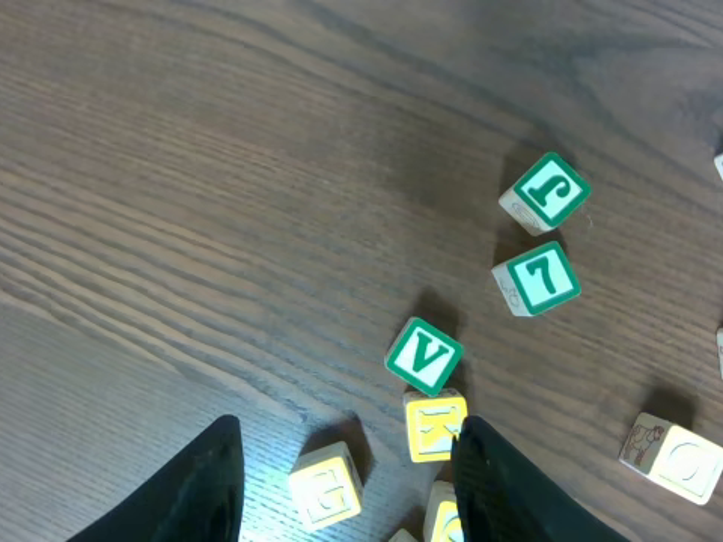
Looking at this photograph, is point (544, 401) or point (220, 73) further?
point (220, 73)

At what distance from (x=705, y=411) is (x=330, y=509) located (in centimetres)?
21.1

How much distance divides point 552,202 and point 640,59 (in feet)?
0.383

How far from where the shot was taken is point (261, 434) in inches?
10.91

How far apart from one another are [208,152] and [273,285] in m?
0.090

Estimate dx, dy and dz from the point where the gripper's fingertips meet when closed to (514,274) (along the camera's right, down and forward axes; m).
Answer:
(0.082, -0.032, 0.157)

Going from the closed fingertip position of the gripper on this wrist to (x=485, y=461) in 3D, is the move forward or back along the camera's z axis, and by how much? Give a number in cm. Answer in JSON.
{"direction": "back", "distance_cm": 1.9}

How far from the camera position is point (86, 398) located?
0.281 meters

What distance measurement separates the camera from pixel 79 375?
282 mm

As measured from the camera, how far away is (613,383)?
0.275 meters

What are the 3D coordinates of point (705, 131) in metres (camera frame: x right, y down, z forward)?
(0.198, -0.080, 0.286)

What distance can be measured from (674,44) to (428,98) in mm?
147

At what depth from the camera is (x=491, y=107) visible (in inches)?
11.44

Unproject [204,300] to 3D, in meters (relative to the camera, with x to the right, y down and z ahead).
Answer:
(-0.093, 0.017, 0.284)

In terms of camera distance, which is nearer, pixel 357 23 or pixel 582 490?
pixel 582 490

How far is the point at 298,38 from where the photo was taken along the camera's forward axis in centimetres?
29.7

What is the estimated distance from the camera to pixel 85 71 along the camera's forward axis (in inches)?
11.76

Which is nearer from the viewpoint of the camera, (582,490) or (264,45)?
(582,490)

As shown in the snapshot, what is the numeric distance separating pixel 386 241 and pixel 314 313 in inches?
2.33

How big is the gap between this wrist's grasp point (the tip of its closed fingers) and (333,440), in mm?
192

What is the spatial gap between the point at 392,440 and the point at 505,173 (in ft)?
0.544

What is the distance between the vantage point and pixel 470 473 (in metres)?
0.073

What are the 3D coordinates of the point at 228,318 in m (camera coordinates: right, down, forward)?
(-0.078, 0.028, 0.283)

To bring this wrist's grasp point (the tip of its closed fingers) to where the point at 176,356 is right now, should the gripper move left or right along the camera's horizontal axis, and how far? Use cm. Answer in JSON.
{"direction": "left", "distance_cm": 10.4}

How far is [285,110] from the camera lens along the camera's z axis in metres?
0.293
